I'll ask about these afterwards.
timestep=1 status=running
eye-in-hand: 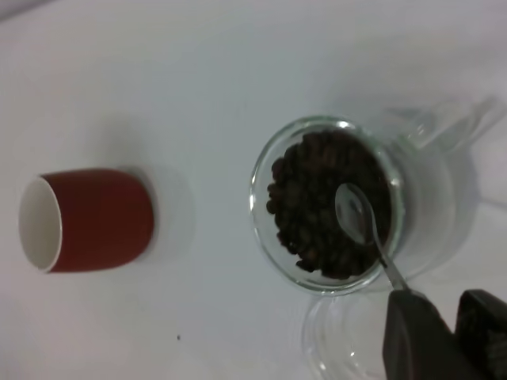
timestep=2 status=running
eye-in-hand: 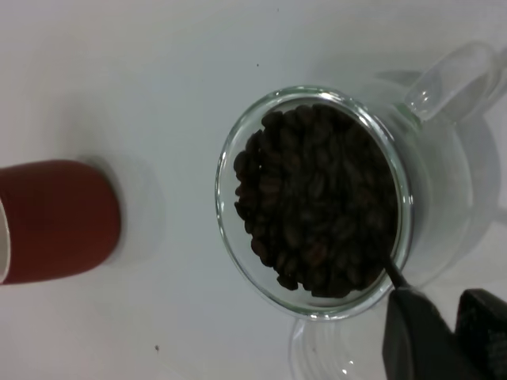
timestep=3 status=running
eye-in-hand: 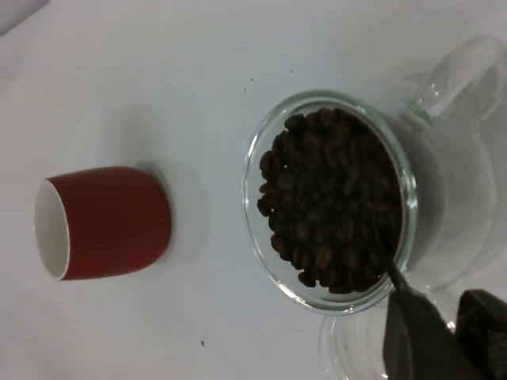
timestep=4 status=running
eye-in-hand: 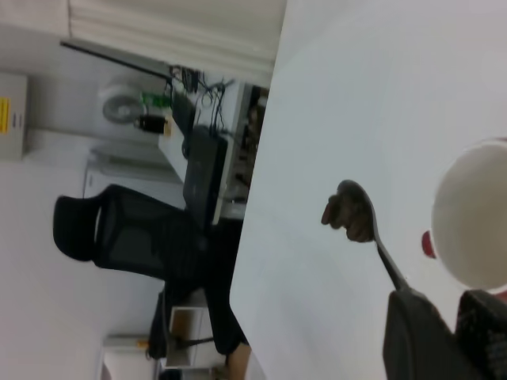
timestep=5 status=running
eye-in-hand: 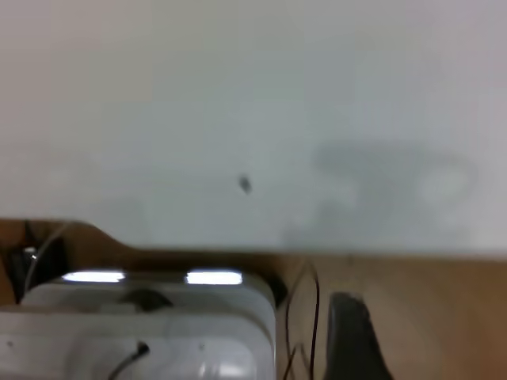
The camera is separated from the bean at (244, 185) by 44 cm.
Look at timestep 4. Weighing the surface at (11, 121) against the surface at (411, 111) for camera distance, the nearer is the surface at (411, 111).
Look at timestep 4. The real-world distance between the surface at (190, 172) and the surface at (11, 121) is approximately 168 cm.
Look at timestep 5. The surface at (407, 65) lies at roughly 42 cm from the camera.
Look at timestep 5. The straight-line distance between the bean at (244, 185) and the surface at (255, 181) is 1 cm.
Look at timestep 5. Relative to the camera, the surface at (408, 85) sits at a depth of 42 cm.
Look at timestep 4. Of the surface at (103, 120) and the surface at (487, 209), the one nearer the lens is the surface at (487, 209).
